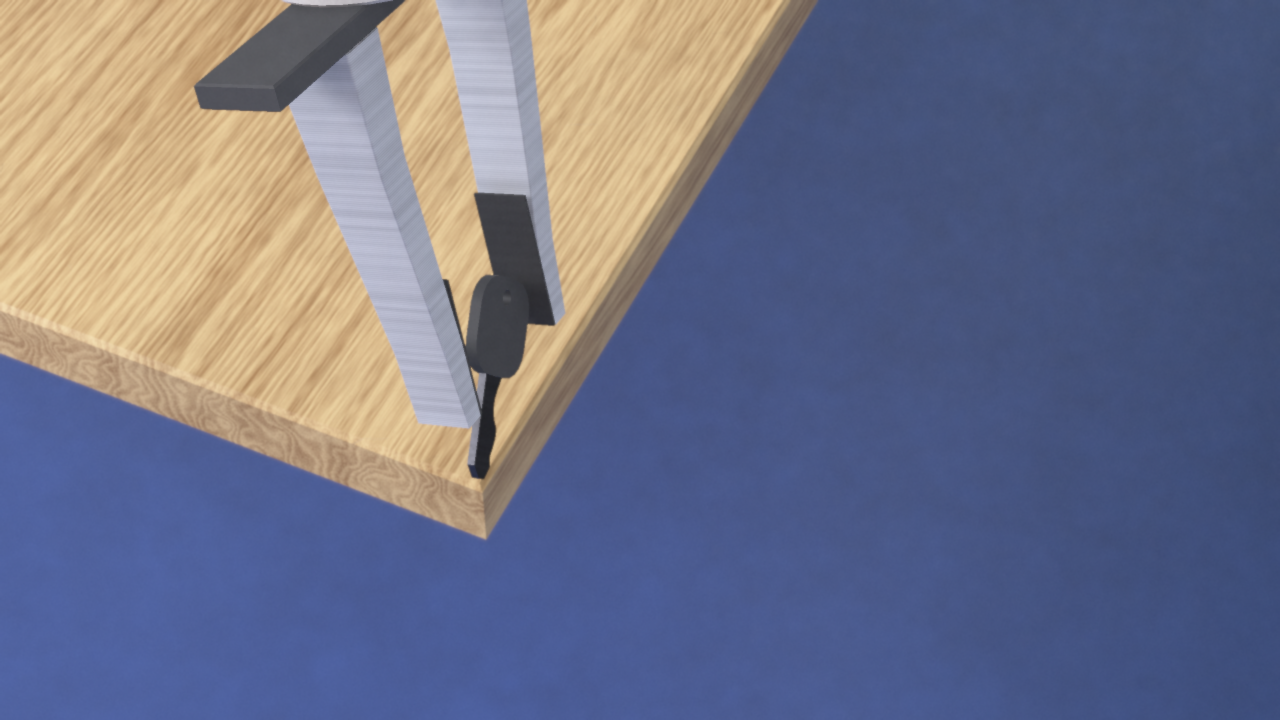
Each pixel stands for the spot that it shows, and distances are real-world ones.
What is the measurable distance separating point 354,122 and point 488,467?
110 mm

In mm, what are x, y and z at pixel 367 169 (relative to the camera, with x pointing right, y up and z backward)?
(-59, 41, -541)

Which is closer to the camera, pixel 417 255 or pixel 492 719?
pixel 417 255

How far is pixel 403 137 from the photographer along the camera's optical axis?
2.917 feet

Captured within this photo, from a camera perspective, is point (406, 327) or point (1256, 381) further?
point (1256, 381)

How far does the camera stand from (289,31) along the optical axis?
524mm

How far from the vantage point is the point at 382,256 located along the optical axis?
0.56m

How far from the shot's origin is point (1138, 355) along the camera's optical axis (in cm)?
169.4

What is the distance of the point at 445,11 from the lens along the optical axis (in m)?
0.59

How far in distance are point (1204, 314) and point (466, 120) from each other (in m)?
1.20

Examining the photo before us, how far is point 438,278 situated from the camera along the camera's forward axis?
567 mm

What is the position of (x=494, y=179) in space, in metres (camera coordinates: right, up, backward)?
(-0.035, 0.044, -0.607)

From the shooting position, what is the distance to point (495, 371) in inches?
23.89

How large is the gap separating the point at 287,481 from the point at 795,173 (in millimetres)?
440

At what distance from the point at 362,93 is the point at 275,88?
0.107ft

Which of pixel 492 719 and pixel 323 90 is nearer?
pixel 323 90

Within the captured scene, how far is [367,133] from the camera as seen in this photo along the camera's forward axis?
53.4 centimetres
